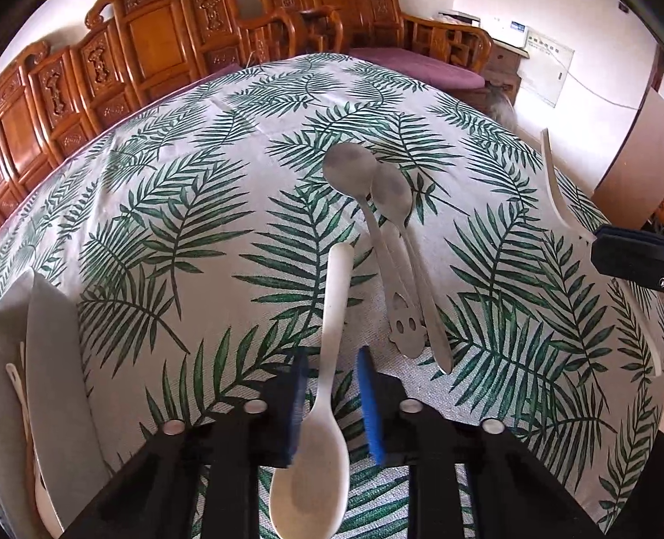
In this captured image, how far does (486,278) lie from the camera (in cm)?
15.1

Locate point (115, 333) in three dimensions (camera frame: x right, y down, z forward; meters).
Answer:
(-0.142, 0.039, 0.133)

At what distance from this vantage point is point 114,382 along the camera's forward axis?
0.116 metres

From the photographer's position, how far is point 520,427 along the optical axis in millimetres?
101

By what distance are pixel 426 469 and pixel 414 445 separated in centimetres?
1.1

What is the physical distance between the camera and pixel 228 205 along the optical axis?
0.623 ft

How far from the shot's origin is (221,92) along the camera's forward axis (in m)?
0.352

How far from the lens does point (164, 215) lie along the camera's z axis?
18.9 cm

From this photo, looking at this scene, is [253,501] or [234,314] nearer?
[253,501]

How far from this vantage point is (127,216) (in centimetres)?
19.3

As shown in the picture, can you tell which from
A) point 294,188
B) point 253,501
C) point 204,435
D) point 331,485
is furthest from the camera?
point 294,188

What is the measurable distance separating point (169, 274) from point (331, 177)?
0.132 meters

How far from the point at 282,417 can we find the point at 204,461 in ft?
0.094

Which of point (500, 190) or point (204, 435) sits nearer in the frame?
point (204, 435)

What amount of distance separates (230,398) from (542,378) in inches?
6.85

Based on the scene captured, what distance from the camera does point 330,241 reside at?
0.168 metres

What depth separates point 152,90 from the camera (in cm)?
71.5

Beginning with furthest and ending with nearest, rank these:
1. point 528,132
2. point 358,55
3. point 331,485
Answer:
1. point 528,132
2. point 358,55
3. point 331,485

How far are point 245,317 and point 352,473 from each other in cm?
9.7

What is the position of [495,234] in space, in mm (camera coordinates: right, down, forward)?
(119, -27, 172)

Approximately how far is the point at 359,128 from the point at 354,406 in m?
0.246

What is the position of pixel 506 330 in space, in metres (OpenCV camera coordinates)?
(0.102, 0.034, 0.132)
